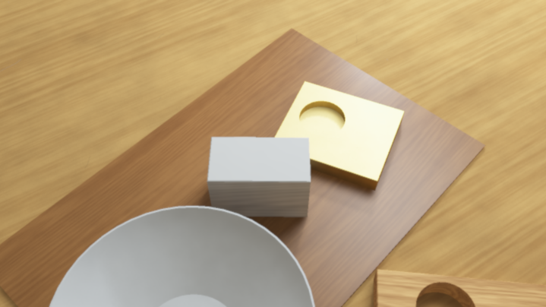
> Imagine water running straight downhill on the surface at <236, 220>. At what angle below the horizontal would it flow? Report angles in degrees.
53
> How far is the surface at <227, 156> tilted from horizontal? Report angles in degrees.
0
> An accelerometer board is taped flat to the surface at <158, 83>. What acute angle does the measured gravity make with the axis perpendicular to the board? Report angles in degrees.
0
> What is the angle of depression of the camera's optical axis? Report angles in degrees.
53
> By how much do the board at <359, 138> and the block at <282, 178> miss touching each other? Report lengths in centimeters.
0.7
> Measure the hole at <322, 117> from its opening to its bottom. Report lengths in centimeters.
0.7
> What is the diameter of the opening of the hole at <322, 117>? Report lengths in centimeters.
3.8
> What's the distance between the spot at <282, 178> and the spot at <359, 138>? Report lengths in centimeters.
9.4
